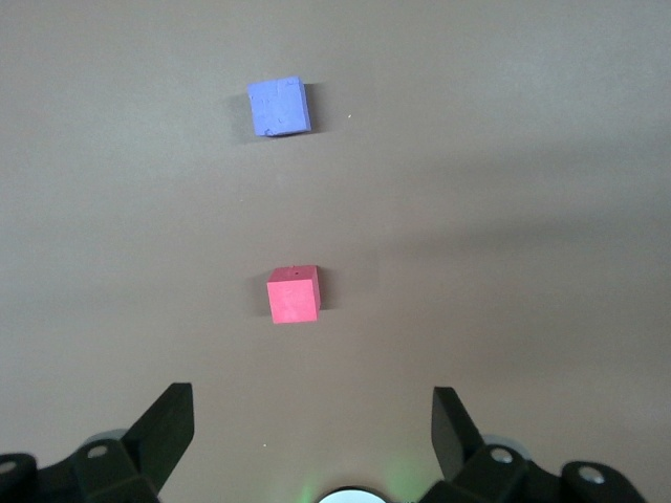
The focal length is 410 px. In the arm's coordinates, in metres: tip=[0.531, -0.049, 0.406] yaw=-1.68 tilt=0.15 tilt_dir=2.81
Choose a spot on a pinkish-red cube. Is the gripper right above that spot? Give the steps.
Pinkish-red cube: at (293, 294)
Going straight down, the gripper lands at: (341, 231)
Gap right in the picture ≈ -0.063 m
Gap up in the picture ≈ -0.074 m
Picture right, in the arm's axes = (cos(yaw), sin(yaw)) = (cos(-1.68), sin(-1.68)) = (-0.109, -0.994)
Picture up, in the arm's axes = (-sin(yaw), cos(yaw)) = (0.994, -0.109)
Move = gap right · picture right + gap up · picture up = -0.063 · (-0.109, -0.994) + (-0.074) · (0.994, -0.109) = (-0.067, 0.071) m
Goal = tip + move = (0.531, -0.049) + (-0.067, 0.071) = (0.464, 0.022) m
Distance to move = √((-0.067)² + 0.071²) = 0.098 m
Lined up (within 0.02 m)? 0.098 ≥ 0.02, so no
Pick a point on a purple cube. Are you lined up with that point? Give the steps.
Purple cube: at (279, 106)
Going straight down, the gripper lands at: (341, 231)
Gap right in the picture ≈ -0.067 m
Gap up in the picture ≈ 0.159 m
Picture right, in the arm's axes = (cos(yaw), sin(yaw)) = (cos(-1.68), sin(-1.68)) = (-0.109, -0.994)
Picture up, in the arm's axes = (-sin(yaw), cos(yaw)) = (0.994, -0.109)
Move = gap right · picture right + gap up · picture up = -0.067 · (-0.109, -0.994) + 0.159 · (0.994, -0.109) = (0.165, 0.049) m
Goal = tip + move = (0.531, -0.049) + (0.165, 0.049) = (0.696, 0.000) m
Distance to move = √(0.165² + 0.049²) = 0.172 m
Lined up (within 0.02 m)? 0.172 ≥ 0.02, so no
